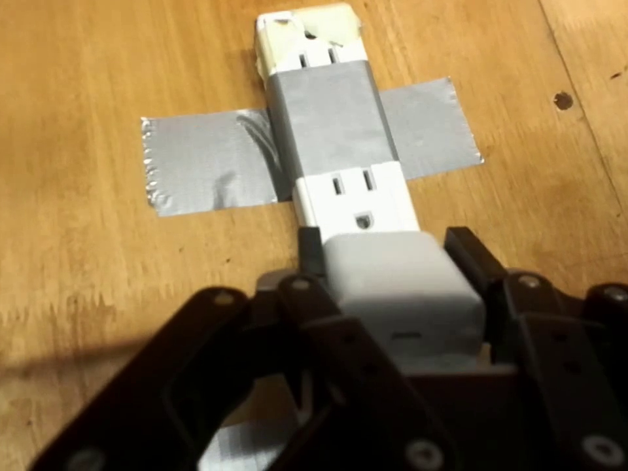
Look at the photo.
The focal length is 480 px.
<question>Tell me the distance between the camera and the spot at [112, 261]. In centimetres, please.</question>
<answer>Approx. 20.3 cm</answer>
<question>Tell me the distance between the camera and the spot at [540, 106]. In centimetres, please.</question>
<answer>Approx. 24.2 cm</answer>
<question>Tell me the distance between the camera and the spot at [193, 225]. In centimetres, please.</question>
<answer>Approx. 21.0 cm</answer>
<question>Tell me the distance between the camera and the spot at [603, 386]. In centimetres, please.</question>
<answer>Approx. 8.1 cm</answer>
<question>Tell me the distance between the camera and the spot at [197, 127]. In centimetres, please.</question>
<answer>Approx. 22.2 cm</answer>
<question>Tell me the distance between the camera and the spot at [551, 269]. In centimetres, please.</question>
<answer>Approx. 21.9 cm</answer>
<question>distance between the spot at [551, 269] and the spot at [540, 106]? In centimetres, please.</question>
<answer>Approx. 8.4 cm</answer>
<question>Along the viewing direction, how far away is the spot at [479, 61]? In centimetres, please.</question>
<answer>Approx. 24.6 cm</answer>
